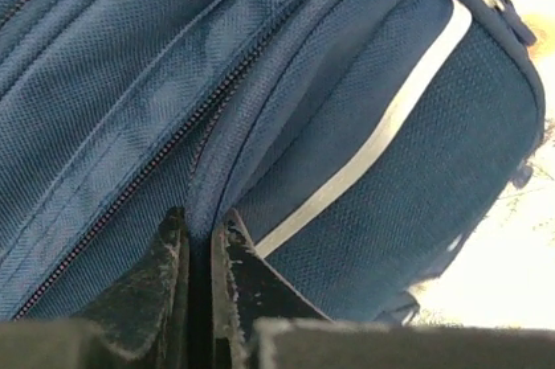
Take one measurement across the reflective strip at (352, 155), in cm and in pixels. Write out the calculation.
Actual size ≈ 7.7 cm
Opposite edges: (281, 245), (469, 11)
Size in pixels = √((469 − 281)² + (245 − 11)²) = 300 px
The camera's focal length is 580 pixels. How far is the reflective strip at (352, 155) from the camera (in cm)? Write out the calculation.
Distance from the camera = focal length × actual size ÷ size in pixels = 580 × 7.7 ÷ 300 = 14.9 cm
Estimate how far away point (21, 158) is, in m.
0.14
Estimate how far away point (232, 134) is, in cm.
12.2
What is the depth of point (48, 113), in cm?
13.1
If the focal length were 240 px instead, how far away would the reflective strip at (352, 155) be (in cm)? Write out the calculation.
Distance from the camera = focal length × actual size ÷ size in pixels = 240 × 7.7 ÷ 300 = 6.2 cm
